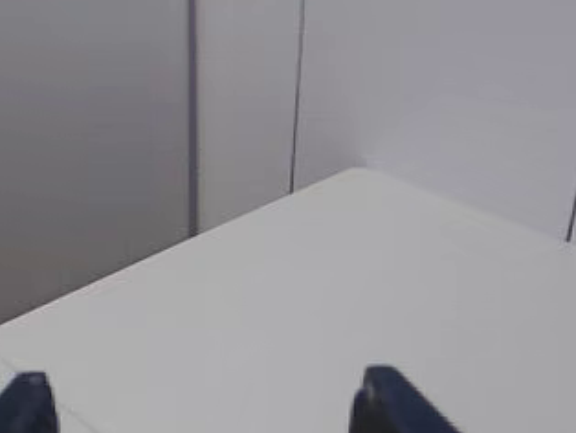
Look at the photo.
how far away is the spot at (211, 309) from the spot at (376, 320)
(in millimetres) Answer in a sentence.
The direct distance between the spot at (376, 320) and the spot at (211, 309) works out to 164 mm.
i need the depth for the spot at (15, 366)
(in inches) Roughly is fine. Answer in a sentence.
The range from the camera to the spot at (15, 366) is 32 in.
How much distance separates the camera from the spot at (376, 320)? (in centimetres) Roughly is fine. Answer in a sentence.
Along the camera's viewing axis, the spot at (376, 320) is 90 cm out.
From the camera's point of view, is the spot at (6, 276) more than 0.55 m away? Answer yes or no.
Yes.
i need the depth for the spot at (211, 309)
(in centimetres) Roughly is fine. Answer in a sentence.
The depth of the spot at (211, 309) is 90 cm.
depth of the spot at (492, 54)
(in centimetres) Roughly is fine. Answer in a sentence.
Measured from the camera, the spot at (492, 54) is 103 cm away.
